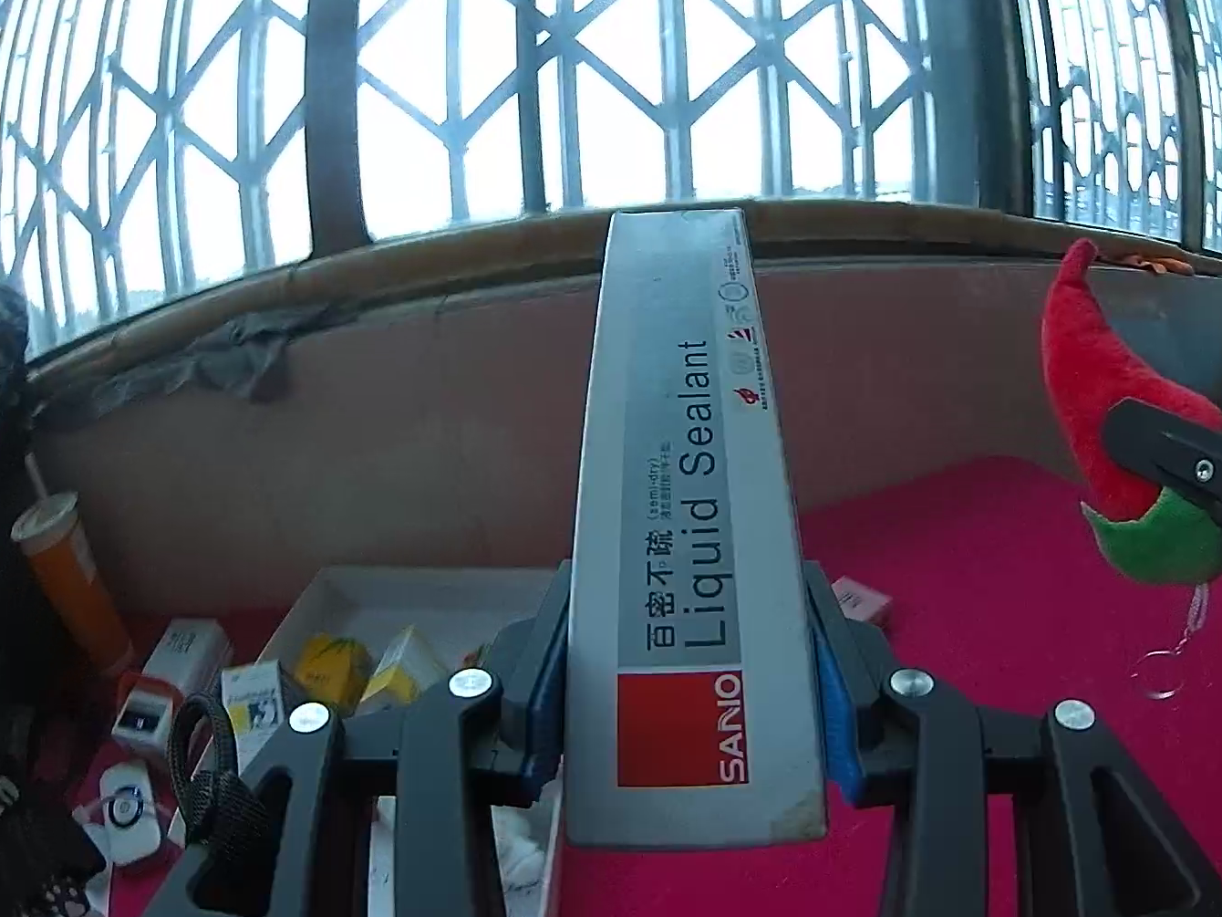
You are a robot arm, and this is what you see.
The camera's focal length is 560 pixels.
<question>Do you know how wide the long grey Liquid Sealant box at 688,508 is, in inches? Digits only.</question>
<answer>1.6</answer>
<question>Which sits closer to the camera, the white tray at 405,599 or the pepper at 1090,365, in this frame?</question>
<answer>pepper</answer>
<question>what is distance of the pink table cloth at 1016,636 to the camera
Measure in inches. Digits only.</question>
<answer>14.4</answer>
